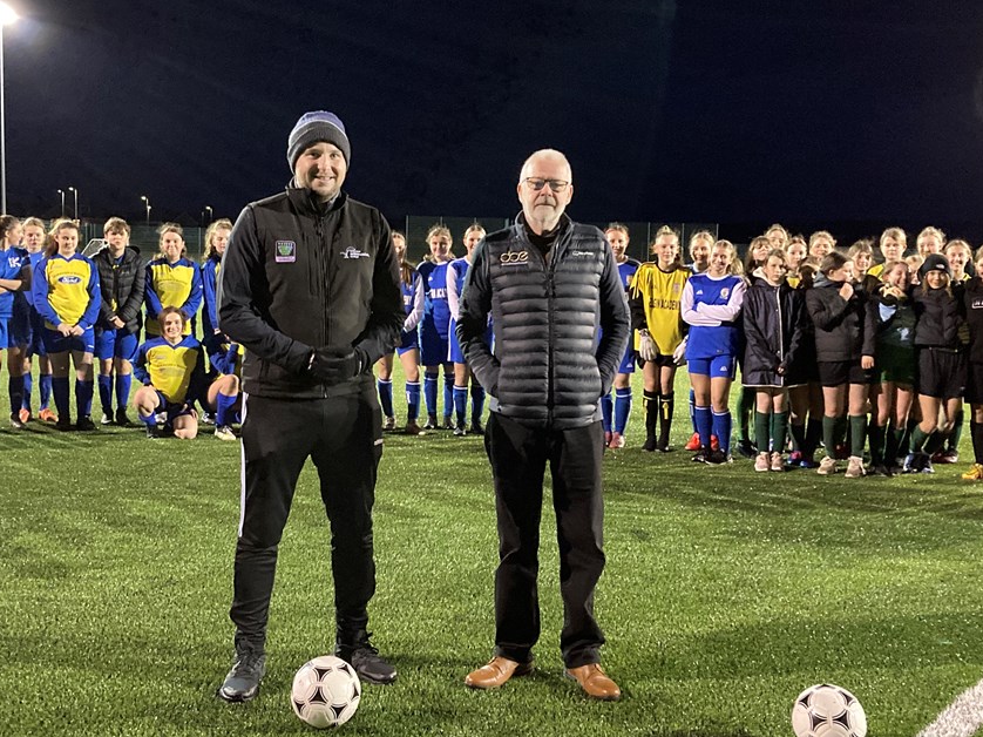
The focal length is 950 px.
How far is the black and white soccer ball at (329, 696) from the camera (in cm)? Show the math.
Endpoints: (326, 654), (326, 729)
Actual size ≈ 26.1 cm
Apparent size = 729 - 654 = 75 px
Depth = focal length * actual size / apparent size = 950 * 26.1 / 75 = 330.6 cm
